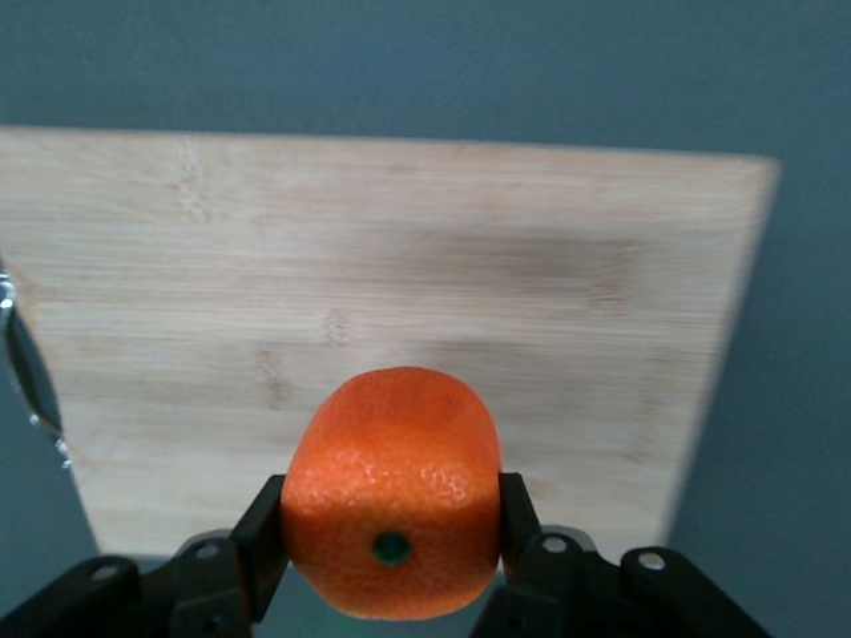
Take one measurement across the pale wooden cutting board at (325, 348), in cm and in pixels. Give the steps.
Actual span ≈ 32.6 cm
Edges: (37, 339), (716, 361)
Span in the image = √((716 − 37)² + (361 − 339)²) = 679 px
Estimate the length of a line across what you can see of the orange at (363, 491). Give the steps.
Actual span ≈ 5.6 cm
Edges: (282, 490), (498, 495)
Span in the image = √((498 − 282)² + (495 − 490)²) = 216 px
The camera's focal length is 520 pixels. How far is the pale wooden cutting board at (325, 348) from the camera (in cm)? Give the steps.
Distance from the camera = focal length × actual span ÷ span in the image = 520 × 32.6 ÷ 679 = 25.0 cm
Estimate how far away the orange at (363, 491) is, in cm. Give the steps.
Distance from the camera = focal length × actual span ÷ span in the image = 520 × 5.6 ÷ 216 = 13.5 cm
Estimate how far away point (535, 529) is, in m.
0.122
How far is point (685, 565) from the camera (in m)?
0.104
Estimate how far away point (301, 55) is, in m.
0.204
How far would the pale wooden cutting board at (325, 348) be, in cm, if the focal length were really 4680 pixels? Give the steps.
Distance from the camera = focal length × actual span ÷ span in the image = 4680 × 32.6 ÷ 679 = 224.7 cm
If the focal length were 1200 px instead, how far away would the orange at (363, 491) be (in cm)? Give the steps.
Distance from the camera = focal length × actual span ÷ span in the image = 1200 × 5.6 ÷ 216 = 31.1 cm
